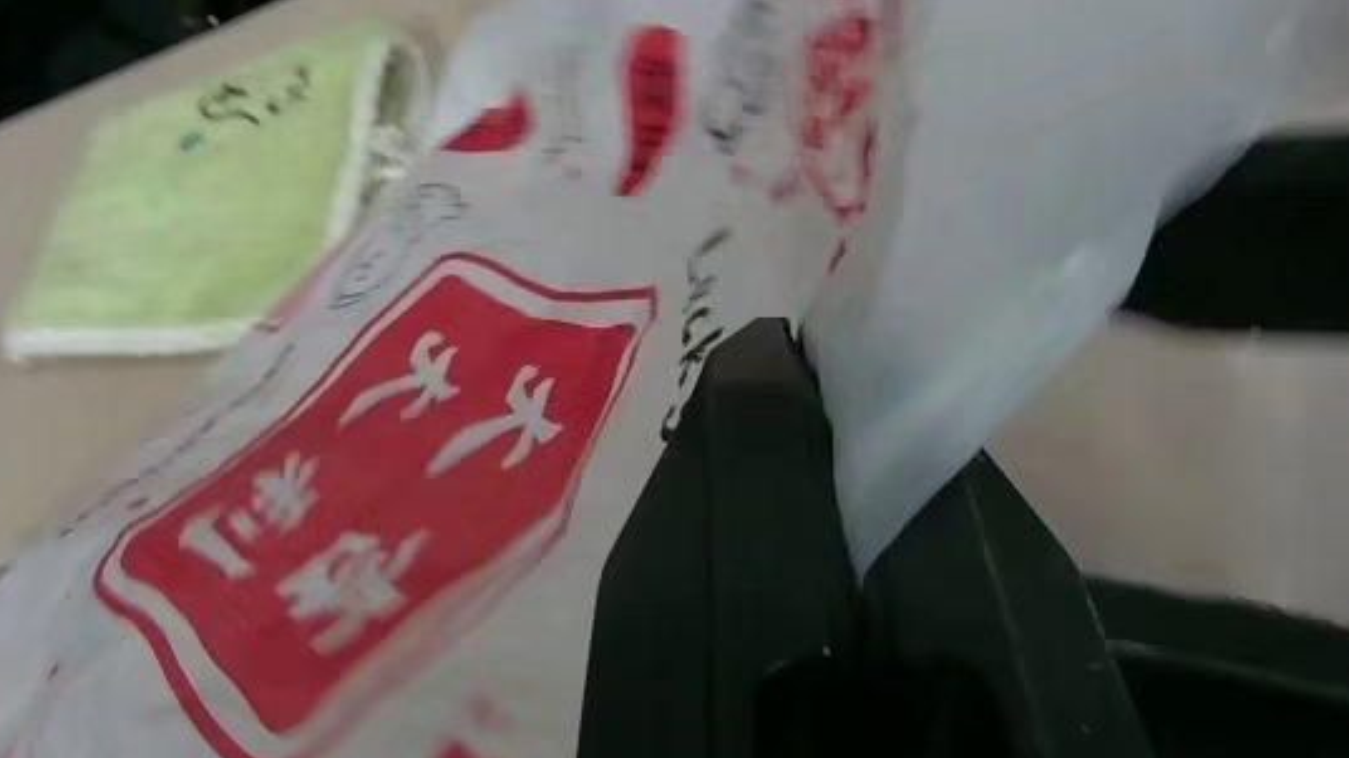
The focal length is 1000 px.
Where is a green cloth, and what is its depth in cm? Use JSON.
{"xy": [197, 190], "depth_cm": 37.1}
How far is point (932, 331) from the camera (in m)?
0.070
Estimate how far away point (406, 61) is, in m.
0.384
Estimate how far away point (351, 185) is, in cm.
33.9
